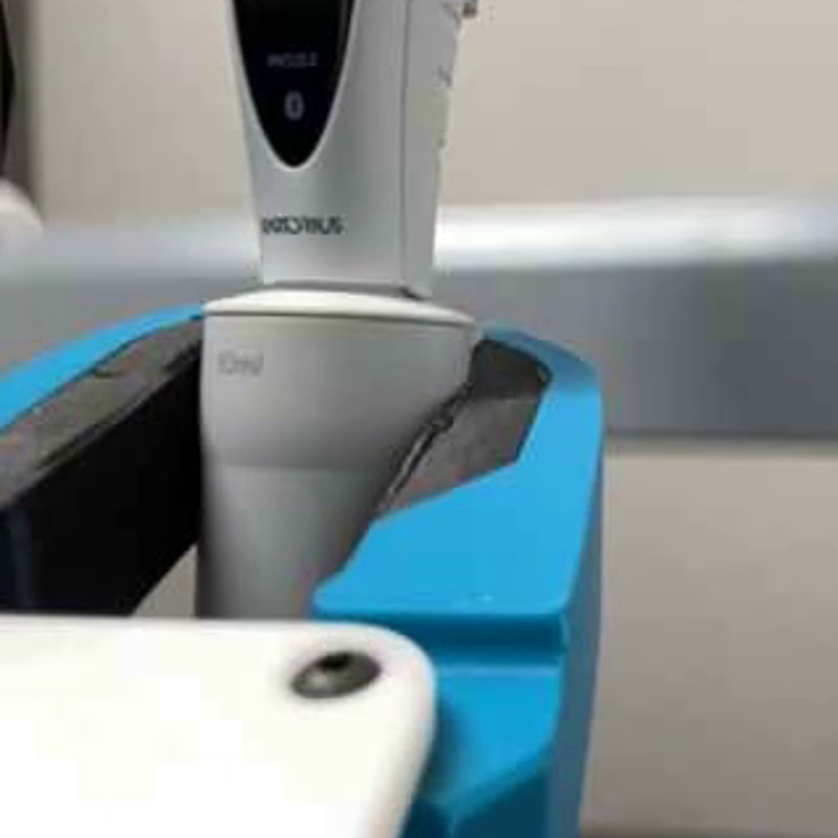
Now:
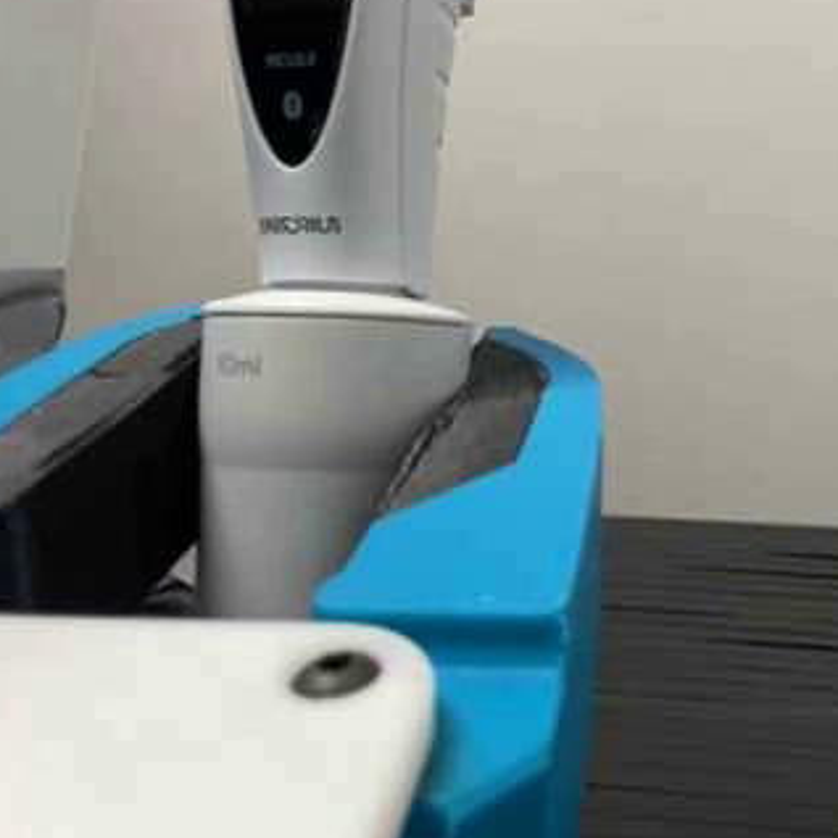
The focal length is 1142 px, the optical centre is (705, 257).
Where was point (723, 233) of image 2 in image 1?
[718, 497]
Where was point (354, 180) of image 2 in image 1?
moved
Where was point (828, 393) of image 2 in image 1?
[832, 667]
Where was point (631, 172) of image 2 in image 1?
hidden
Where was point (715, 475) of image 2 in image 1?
[718, 753]
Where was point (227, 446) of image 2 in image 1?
moved
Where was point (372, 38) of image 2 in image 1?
moved
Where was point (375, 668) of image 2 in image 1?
on the gripper
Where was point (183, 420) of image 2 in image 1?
on the gripper
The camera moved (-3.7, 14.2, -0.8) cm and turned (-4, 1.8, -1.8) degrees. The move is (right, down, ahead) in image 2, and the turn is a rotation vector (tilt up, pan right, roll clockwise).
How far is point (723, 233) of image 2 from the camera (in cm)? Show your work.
Match in image 1: (718, 497)
Lens distortion: small
Corrected for the turn = (718, 497) rotated by (4, -1.8, 1.8) degrees = (676, 415)
Disparity in y = 415 - 233 = 182 px
Pixels from centre = 415 - 257 = 158 px
Depth = (focal length · move down - pixels from centre · move ahead) / disparity = (1142 · 14.2 - 158 · (-0.8)) / 182 = (16216.4 - (-126.4)) / 182 = 16342.8 / 182 = 89.8 cm
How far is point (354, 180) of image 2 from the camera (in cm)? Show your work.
Match in image 1: it moved, so can't triangulate
Estimated depth ≈ 11.9 cm
